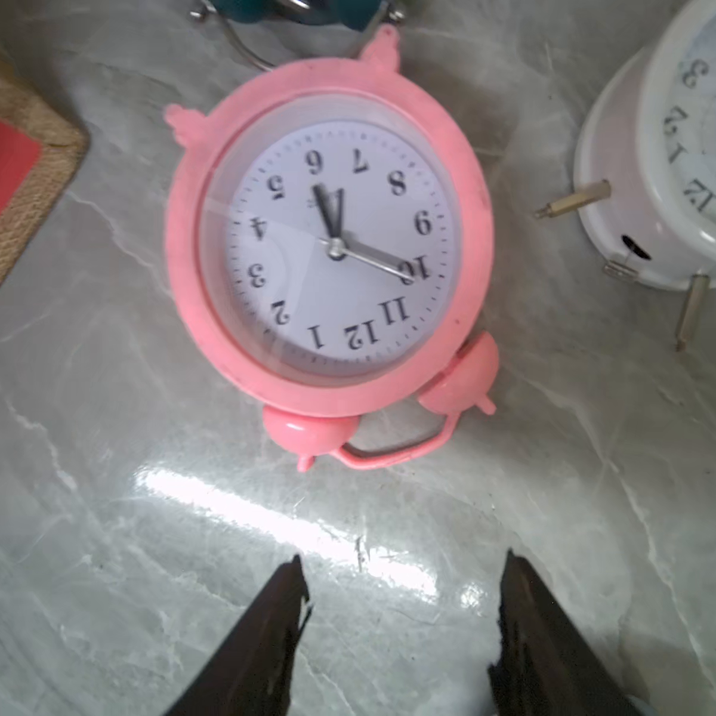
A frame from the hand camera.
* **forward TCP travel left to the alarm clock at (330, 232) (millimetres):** 76
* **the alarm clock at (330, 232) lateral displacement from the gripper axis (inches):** 0.9 left
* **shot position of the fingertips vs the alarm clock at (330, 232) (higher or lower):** lower
